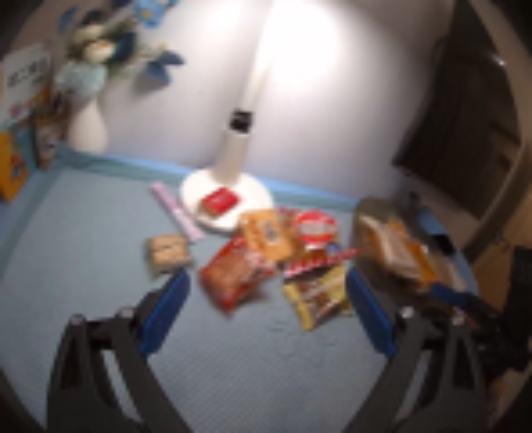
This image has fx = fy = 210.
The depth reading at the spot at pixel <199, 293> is twenty-one centimetres.
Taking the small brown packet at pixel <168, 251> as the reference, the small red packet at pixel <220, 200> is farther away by eight centimetres.
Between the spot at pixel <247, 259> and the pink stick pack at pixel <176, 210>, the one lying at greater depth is the pink stick pack at pixel <176, 210>.
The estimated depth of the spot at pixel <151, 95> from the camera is twenty-nine centimetres.
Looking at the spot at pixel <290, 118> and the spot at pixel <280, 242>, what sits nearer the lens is the spot at pixel <280, 242>.
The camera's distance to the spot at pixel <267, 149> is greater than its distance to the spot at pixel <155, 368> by twenty-eight centimetres.
